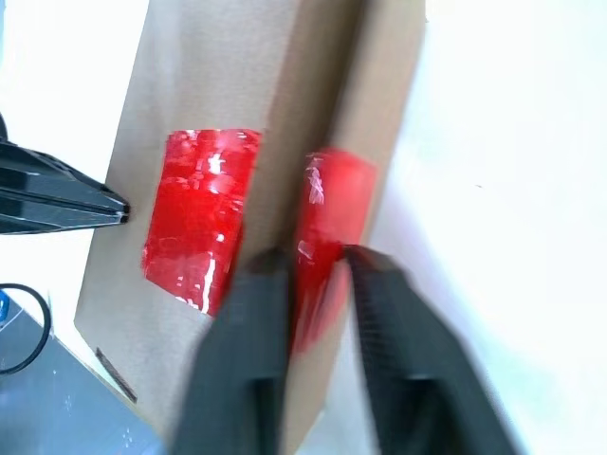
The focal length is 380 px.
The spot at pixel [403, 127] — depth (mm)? about 156 millimeters
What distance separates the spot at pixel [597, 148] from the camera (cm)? about 11.7 centimeters
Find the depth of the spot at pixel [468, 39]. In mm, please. about 145 millimeters
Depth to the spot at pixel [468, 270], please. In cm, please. about 13.6 centimeters
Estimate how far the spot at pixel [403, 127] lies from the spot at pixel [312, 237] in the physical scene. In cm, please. about 9.4 centimeters
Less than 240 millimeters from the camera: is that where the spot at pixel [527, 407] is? yes
